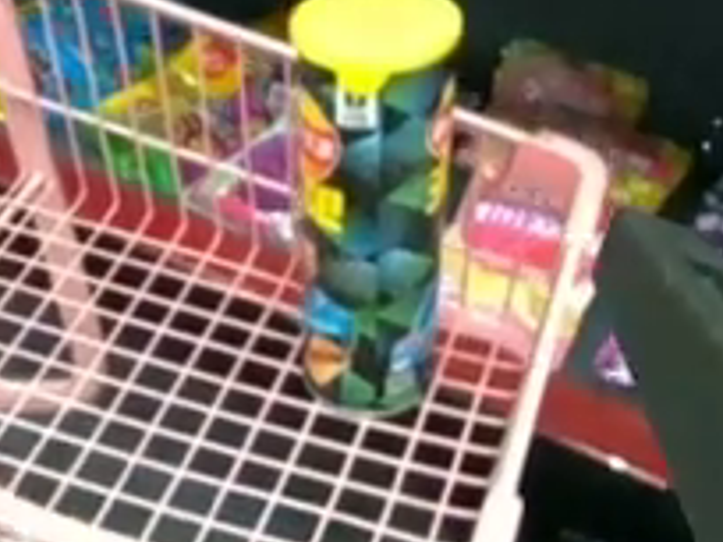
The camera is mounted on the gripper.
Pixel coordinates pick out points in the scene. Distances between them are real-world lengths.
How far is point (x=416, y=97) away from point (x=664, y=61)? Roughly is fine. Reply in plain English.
Somewhere around 519 millimetres.
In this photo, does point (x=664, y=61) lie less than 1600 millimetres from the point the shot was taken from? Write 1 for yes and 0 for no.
1
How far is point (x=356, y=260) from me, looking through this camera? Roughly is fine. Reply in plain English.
Roughly 545 millimetres.
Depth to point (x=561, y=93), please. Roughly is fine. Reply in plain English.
The depth is 1002 millimetres.
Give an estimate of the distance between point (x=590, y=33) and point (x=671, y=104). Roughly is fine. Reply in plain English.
About 83 millimetres apart.
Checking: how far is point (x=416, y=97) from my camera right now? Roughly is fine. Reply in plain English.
Looks like 493 millimetres.
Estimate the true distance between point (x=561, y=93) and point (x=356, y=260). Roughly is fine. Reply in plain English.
Somewhere around 503 millimetres.
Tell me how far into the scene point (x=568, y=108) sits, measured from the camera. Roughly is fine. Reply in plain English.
Maybe 1003 millimetres.
